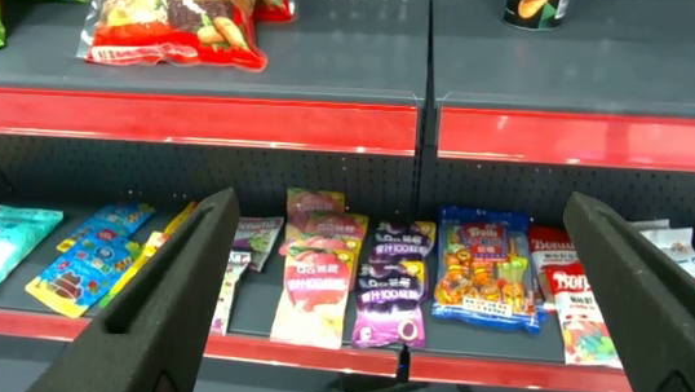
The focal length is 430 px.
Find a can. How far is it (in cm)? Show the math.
Position in the image: (532, 17)
Endpoints: (505, 7), (566, 7)
Size in the image = 566 - 505 = 61 px
Actual size ≈ 6.0 cm
Distance from the camera = focal length × actual size / size in the image = 430 × 6.0 / 61 = 42.3 cm
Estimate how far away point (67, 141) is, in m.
0.786
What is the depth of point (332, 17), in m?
0.484
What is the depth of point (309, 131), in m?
0.353
